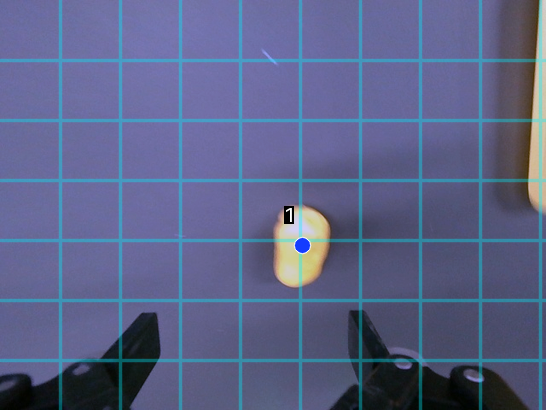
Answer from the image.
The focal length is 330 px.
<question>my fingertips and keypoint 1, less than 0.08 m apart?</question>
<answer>No.</answer>
